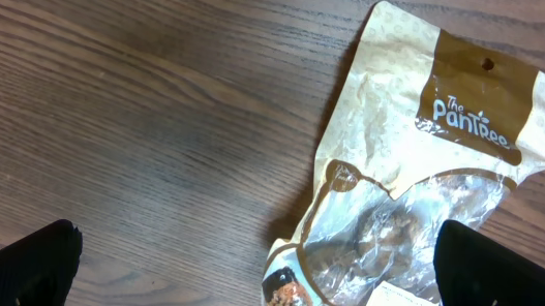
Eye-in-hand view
Q: Is the gripper's horizontal pixel coordinate larger or smaller than the beige snack pouch's, when x is measured from the right edge of the camera image?
A: larger
Q: Which side of centre would the beige snack pouch appear on in a copy of this photo wrongly mirrored left-to-right once, right or left?
A: left
Q: If you kept only the pixel columns with index above width / 2, would the brown header still be visible?
A: yes
Q: If one sentence says the brown header is not left of centre and another says the brown header is not right of centre, which sentence is correct, the second or the first?
A: the first
